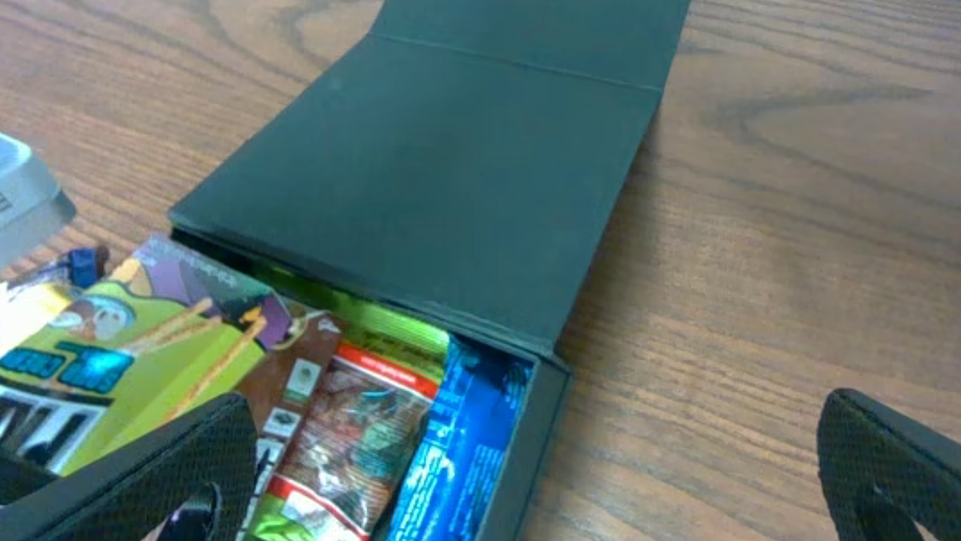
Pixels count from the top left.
Question: Could you check whether the box @ <423, 185> is right or left of the gripper in this image?
Answer: left

Question: Is the blue packet @ <455, 466> situated farther than 10 cm from the tips of the gripper's fingers, straight-line?
Answer: Yes

Question: To be placed on the box @ <423, 185>, does the blue packet @ <455, 466> have to go down or up in the frame?
Answer: up

